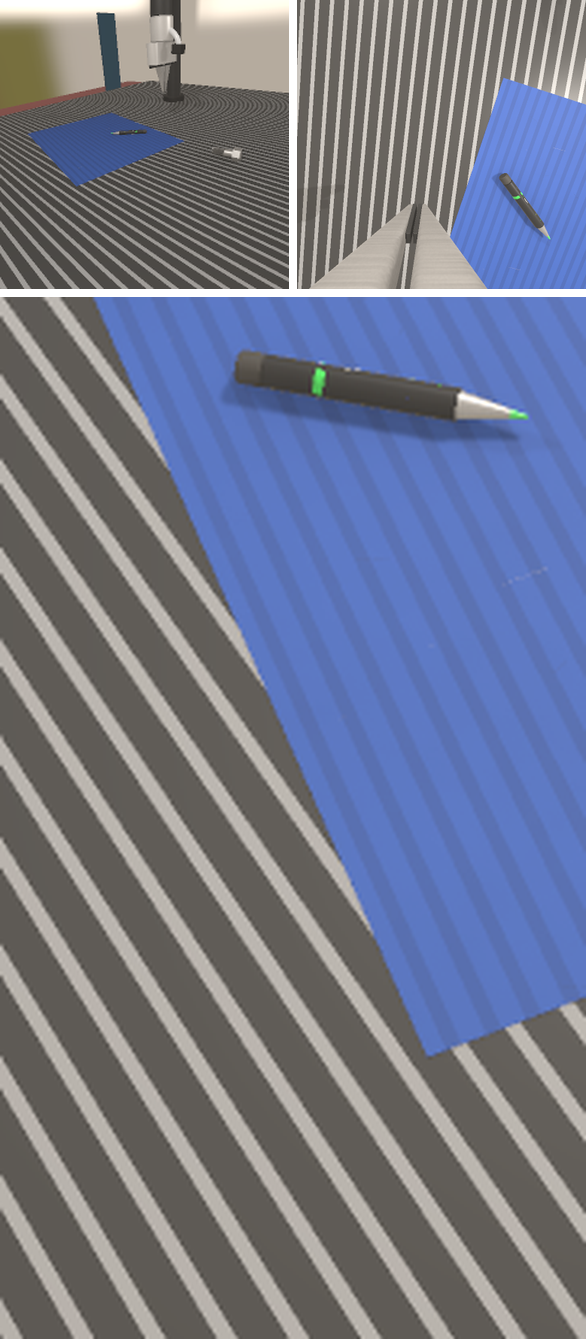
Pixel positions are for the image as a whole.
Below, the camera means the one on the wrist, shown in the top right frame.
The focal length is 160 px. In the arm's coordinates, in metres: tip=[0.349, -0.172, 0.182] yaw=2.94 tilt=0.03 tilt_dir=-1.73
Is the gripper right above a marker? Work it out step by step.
Marker: at (523, 203)
Going straight down, the gripper lands at: (425, 170)
Gap right in the image ≈ 0.114 m
Gap up in the image ≈ -0.037 m
Image right, in the arm's axes = (cos(yaw), sin(yaw)) = (cos(2.94), sin(2.94)) = (-0.980, 0.200)
Image up, in the arm's axes = (-sin(yaw), cos(yaw)) = (-0.200, -0.980)
Move = gap right × image right + gap up × image up = 0.114 × (-0.980, 0.200) + (-0.037) × (-0.200, -0.980) = (-0.104, 0.059) m
Goal = tip + move = (0.349, -0.172) + (-0.104, 0.059) = (0.245, -0.113) m
Distance to move = √((-0.104)² + 0.059²) = 0.120 m
Lined up (within 0.02 m)? 0.120 ≥ 0.02, so no
